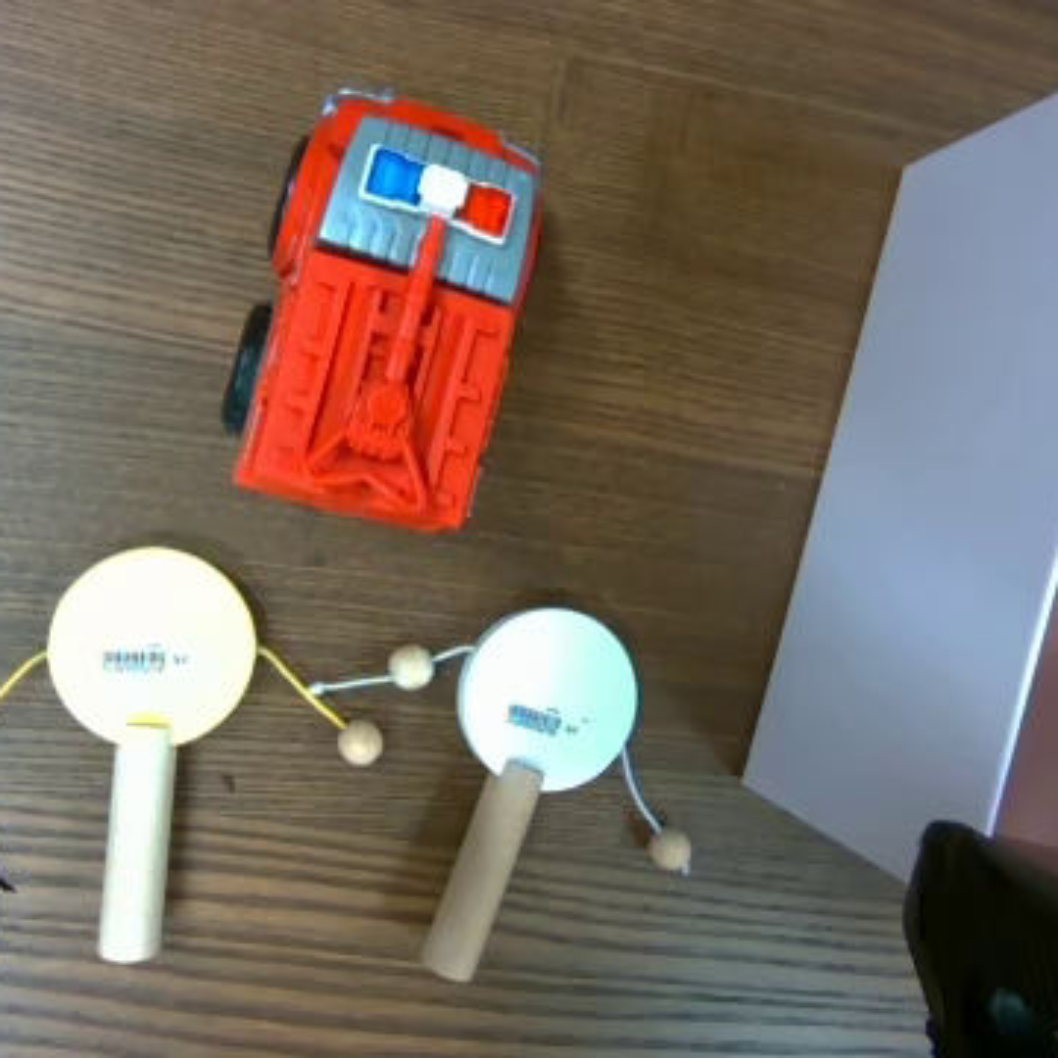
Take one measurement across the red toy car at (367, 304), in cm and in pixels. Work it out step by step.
Actual size ≈ 4.7 cm
Edge pixels: (280, 281), (507, 342)
Size in the image = sqrt((507 - 280)^2 + (342 - 281)^2) = 235 px
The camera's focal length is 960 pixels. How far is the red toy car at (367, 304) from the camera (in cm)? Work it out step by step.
Distance = focal length * actual size / size in the image = 960 * 4.7 / 235 = 19.2 cm
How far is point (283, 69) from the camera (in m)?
0.246
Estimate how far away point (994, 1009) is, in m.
0.082
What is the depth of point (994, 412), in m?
0.219
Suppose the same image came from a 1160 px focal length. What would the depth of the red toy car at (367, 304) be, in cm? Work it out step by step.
Distance = focal length * actual size / size in the image = 1160 * 4.7 / 235 = 23.2 cm
